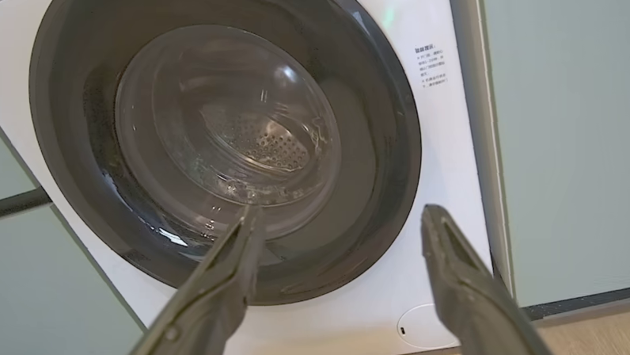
What is the distance between the camera and the spot at (x=553, y=250), in metres?
0.582
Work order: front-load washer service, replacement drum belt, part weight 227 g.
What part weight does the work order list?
227 g
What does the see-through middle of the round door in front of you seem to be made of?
It seems to be made of clear glass or plastic.
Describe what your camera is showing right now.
Two gripper fingers reach toward a white front-loading washing machine with a closed, dark-rimmed round door, set between pale greenish-grey panels.
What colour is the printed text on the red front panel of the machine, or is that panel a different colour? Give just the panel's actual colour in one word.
White
camera to the dark round door at (x=222, y=114) distance pls
Measure in metres.
0.533
